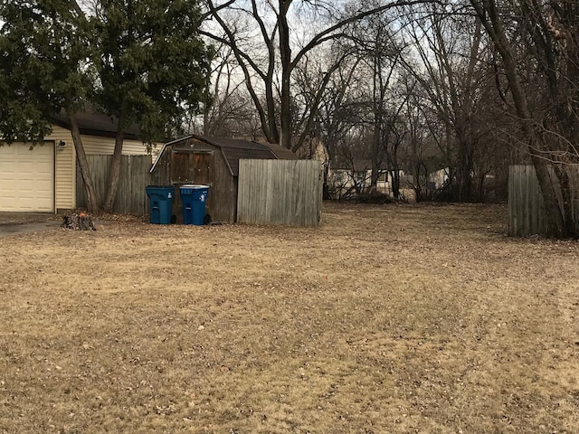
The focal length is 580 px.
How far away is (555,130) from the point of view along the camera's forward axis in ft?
44.8

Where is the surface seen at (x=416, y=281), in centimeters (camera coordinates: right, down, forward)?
(175, 89, 801)

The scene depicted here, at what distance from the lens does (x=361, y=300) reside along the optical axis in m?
6.90

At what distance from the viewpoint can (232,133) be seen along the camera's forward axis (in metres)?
45.7

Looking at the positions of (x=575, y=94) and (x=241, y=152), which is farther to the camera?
(x=241, y=152)

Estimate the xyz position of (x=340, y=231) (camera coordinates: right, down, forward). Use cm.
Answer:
(127, 35, 1443)

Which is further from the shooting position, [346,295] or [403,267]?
[403,267]

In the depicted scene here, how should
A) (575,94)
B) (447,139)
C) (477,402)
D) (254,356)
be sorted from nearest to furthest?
(477,402), (254,356), (575,94), (447,139)

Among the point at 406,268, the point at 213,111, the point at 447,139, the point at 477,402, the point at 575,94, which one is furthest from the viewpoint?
the point at 213,111

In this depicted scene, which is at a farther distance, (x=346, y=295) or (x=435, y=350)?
(x=346, y=295)

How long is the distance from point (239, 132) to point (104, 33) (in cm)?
3185

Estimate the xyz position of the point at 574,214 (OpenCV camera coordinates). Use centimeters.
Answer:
(603, -5, 1225)

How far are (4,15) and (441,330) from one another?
13342 mm

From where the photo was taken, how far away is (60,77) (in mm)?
14055

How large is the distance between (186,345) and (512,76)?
33.5 ft

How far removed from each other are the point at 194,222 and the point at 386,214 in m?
8.28

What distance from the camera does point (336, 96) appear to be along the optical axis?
106ft

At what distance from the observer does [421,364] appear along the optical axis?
4777mm

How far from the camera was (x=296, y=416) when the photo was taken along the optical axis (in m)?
3.78

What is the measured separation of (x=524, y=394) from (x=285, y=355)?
1909 mm

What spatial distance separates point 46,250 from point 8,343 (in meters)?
5.48

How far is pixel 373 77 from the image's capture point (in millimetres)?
32500

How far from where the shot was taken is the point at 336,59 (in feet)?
101
